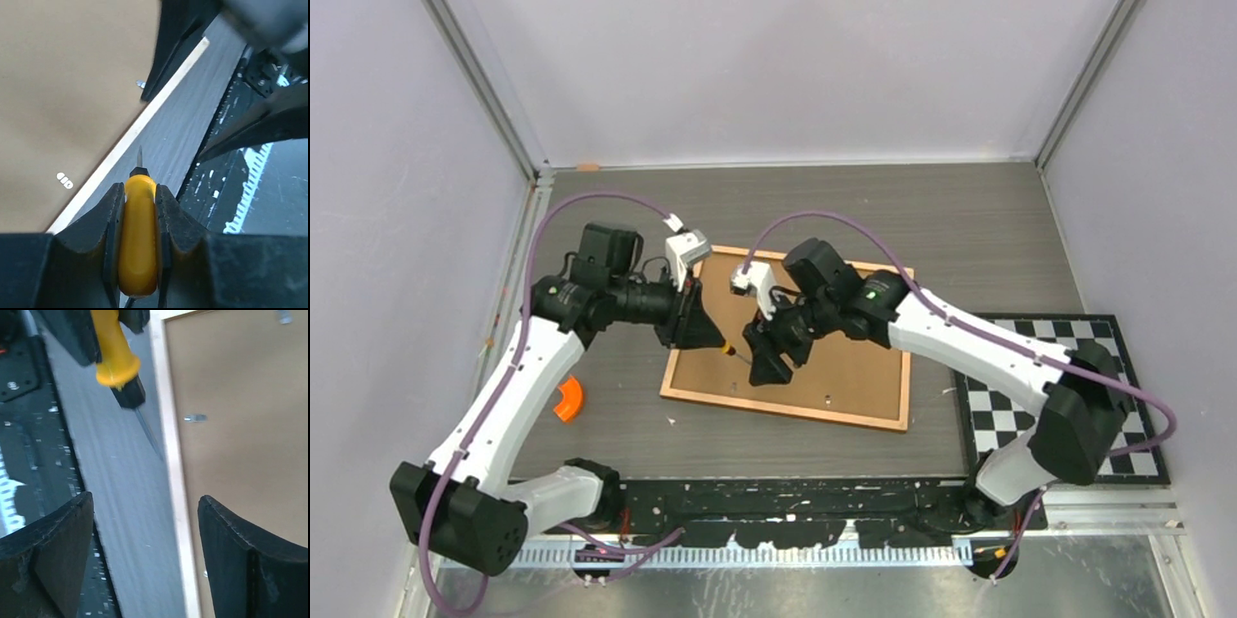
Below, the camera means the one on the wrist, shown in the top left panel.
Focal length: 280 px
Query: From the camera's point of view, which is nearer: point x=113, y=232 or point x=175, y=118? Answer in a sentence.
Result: Comparing how far point x=113, y=232 and point x=175, y=118 are from the camera, the nearer is point x=113, y=232.
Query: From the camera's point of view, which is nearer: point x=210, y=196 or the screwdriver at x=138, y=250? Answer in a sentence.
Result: Comparing how far point x=210, y=196 and the screwdriver at x=138, y=250 are from the camera, the nearer is the screwdriver at x=138, y=250.
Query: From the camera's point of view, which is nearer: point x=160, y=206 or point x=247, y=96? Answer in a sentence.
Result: Comparing how far point x=160, y=206 and point x=247, y=96 are from the camera, the nearer is point x=160, y=206.
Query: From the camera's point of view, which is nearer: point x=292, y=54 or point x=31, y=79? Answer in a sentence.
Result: Comparing how far point x=292, y=54 and point x=31, y=79 are from the camera, the nearer is point x=292, y=54.
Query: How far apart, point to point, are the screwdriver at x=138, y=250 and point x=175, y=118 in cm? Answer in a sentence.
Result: From the screwdriver at x=138, y=250 to point x=175, y=118 it is 34.1 cm.
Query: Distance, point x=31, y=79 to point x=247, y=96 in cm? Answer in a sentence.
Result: The actual distance between point x=31, y=79 and point x=247, y=96 is close to 35.8 cm.
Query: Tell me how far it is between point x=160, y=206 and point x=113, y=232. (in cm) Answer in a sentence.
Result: The straight-line distance between point x=160, y=206 and point x=113, y=232 is 2.4 cm.
